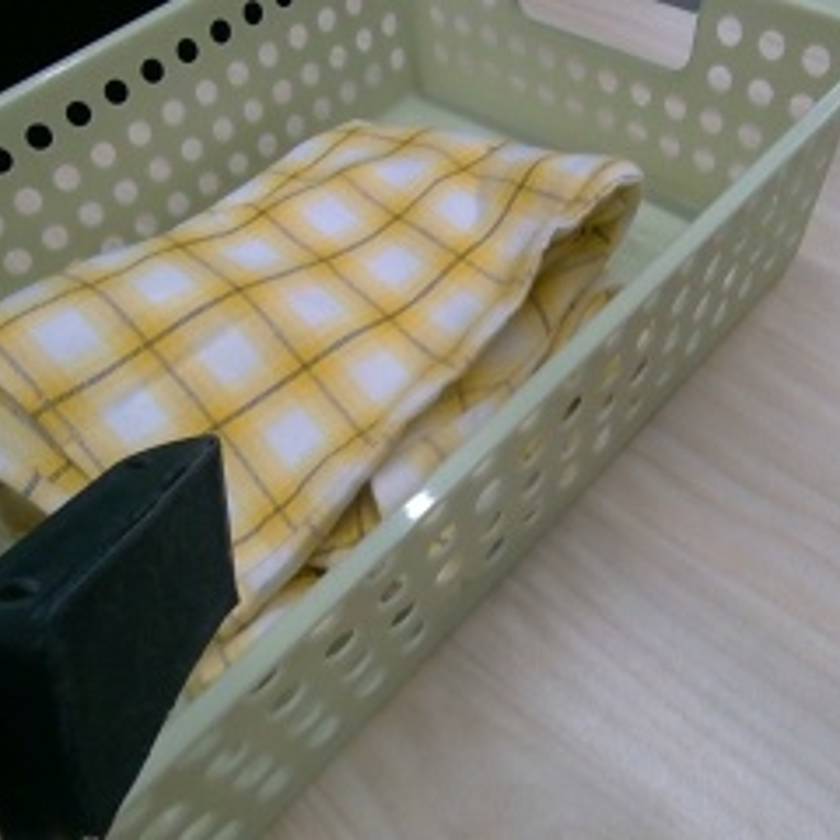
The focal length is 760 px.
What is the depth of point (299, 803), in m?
0.187
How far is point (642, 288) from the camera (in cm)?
16.3
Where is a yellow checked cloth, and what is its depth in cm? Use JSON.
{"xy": [344, 309], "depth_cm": 22.3}
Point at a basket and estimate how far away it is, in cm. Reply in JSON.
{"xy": [127, 134], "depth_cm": 26.8}
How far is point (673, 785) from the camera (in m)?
0.181
